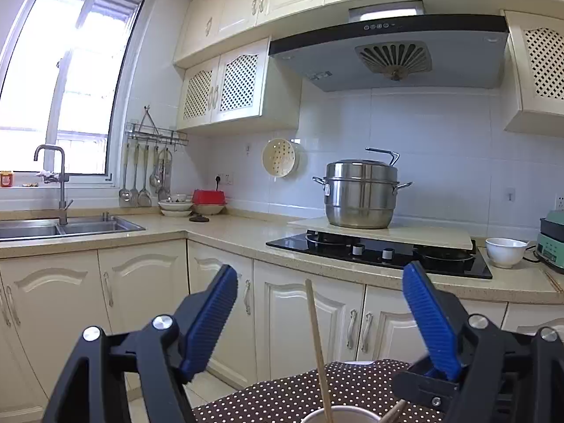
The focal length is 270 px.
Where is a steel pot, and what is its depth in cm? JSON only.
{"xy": [361, 190], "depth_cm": 93.2}
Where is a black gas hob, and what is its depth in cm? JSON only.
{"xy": [364, 251], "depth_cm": 86.6}
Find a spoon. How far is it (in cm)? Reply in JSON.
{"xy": [125, 195], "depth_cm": 124.1}
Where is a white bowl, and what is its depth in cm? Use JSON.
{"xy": [505, 253], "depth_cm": 67.3}
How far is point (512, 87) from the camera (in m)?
0.738
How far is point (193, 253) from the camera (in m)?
1.047
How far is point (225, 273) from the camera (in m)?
0.105
